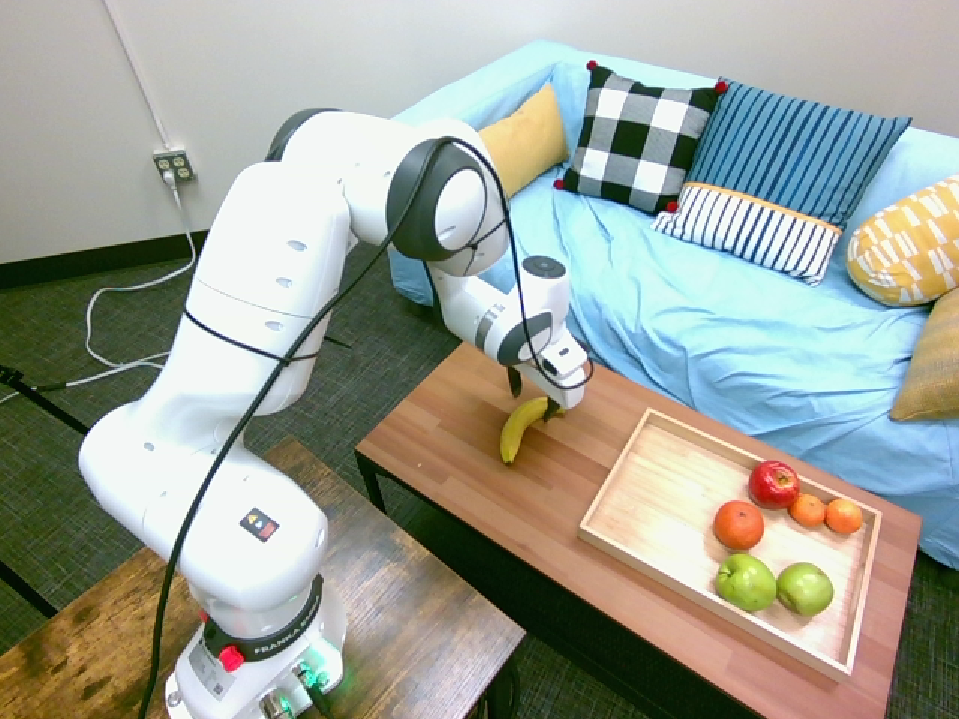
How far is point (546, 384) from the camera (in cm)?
105.8
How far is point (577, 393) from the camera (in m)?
1.02
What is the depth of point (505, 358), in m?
0.89
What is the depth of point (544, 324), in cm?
89.4
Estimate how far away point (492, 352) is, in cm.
90.7
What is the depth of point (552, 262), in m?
0.92
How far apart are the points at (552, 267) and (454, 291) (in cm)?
15.5
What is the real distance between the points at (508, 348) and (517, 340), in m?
0.02
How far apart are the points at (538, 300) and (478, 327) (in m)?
0.10
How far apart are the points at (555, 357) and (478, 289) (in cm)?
17.4
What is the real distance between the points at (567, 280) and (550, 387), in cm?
21.4
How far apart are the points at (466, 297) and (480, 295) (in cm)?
2.1
